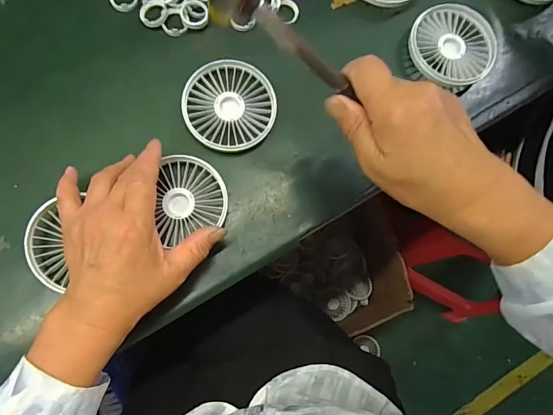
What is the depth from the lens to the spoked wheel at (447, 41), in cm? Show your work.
Edge pixels: (407, 47), (497, 47)
Real size parallel to the image plane ≈ 9.1 cm
Apparent size = 497 - 407 = 90 px
Focal length ≈ 380 px
Depth = focal length × real size / apparent size = 380 × 9.1 / 90 = 38.4 cm
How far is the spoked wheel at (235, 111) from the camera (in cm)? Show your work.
Edge pixels: (180, 106), (277, 106)
Real size parallel to the image plane ≈ 9.2 cm
Apparent size = 277 - 180 = 97 px
Depth = focal length × real size / apparent size = 380 × 9.2 / 97 = 36.0 cm
